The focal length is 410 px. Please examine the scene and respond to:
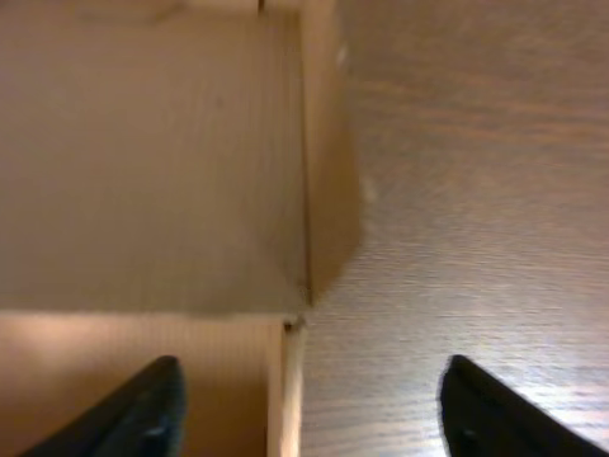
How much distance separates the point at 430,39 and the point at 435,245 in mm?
99

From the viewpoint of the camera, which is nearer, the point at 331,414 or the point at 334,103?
the point at 334,103

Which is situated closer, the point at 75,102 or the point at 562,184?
the point at 75,102

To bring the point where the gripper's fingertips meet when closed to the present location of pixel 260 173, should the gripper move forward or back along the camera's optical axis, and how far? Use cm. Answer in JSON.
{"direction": "forward", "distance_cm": 9.7}

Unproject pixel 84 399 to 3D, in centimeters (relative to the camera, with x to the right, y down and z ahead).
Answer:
(-10.5, 8.1, 19.9)

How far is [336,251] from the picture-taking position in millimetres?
201

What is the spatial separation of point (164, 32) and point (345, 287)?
0.143m

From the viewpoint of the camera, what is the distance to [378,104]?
0.193 meters

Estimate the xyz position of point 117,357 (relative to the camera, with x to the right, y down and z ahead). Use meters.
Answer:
(-0.089, 0.061, 0.198)

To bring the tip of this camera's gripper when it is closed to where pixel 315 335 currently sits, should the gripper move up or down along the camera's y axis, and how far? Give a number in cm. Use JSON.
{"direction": "down", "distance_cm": 2.0}

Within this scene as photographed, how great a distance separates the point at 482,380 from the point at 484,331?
151 mm

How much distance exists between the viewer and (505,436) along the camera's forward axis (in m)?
0.064

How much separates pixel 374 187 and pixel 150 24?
4.86 inches

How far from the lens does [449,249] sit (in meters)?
0.206

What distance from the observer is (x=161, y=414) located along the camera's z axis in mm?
83

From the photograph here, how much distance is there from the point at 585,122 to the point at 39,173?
0.856ft

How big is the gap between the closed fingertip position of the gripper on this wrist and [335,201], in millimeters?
114

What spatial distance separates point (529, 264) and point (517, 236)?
0.66 inches

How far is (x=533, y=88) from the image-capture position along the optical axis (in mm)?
199

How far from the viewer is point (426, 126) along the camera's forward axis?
0.197m

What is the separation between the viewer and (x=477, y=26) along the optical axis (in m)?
0.192

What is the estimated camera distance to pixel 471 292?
20.9cm

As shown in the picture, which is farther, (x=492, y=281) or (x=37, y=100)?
(x=492, y=281)

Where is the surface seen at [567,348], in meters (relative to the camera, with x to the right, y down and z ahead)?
(0.144, 0.065, 0.217)

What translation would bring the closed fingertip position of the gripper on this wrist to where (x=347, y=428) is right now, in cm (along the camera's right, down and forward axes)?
(2.0, 7.1, 11.9)
